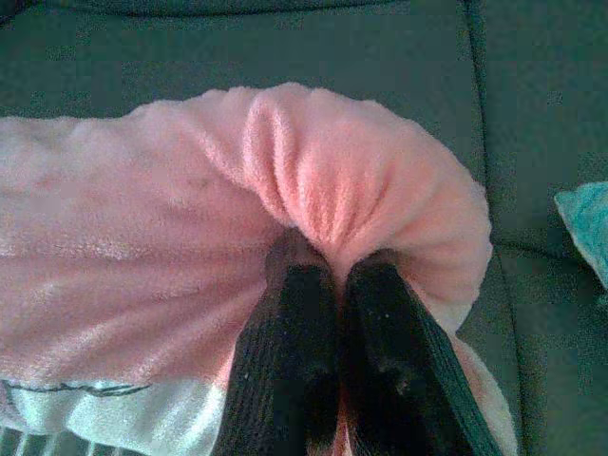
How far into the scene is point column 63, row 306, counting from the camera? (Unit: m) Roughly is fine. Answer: 0.09
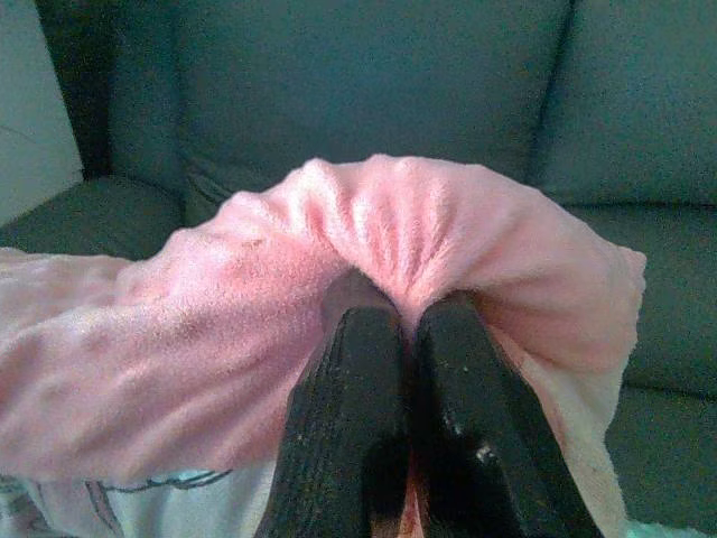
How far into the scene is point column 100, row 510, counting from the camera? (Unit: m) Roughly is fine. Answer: 0.12
